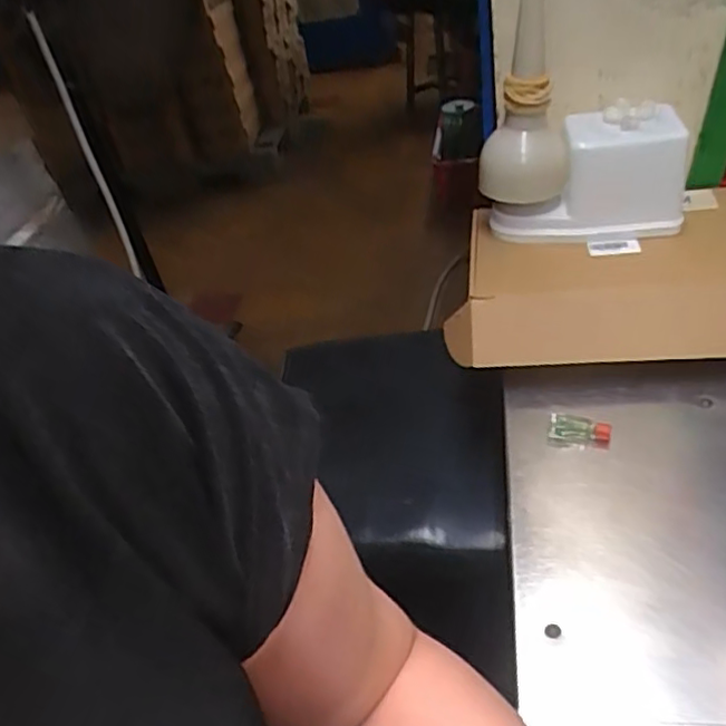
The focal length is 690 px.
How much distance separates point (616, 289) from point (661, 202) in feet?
0.391

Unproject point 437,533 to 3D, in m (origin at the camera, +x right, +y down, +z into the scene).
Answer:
(0.080, 0.183, 0.728)

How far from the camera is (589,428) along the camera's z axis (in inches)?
23.53

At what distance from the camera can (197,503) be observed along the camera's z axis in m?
0.195

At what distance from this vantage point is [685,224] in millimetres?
714

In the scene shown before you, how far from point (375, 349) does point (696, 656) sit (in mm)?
631

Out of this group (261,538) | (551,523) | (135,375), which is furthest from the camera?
(551,523)

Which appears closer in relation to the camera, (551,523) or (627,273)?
(551,523)

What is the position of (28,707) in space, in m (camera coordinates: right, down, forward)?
(-0.076, 0.078, 0.151)

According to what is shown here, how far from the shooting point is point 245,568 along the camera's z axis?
0.212 m

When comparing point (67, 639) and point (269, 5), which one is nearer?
point (67, 639)

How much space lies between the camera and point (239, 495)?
0.214 meters

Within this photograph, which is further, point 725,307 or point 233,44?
point 233,44

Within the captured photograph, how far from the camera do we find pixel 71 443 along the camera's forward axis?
0.171 m

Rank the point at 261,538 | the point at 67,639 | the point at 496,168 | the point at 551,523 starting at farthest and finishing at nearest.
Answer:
the point at 496,168 → the point at 551,523 → the point at 261,538 → the point at 67,639

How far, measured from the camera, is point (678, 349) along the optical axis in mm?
626

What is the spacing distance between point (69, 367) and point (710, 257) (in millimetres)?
654

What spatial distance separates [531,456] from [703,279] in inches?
9.64

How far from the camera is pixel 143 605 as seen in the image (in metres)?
0.173

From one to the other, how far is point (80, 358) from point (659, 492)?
48.6cm

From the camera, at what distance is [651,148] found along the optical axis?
66.3 cm

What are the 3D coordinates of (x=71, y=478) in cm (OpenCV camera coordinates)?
(-7.2, 2.9, 16.9)

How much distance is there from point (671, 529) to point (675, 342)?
18.9 cm
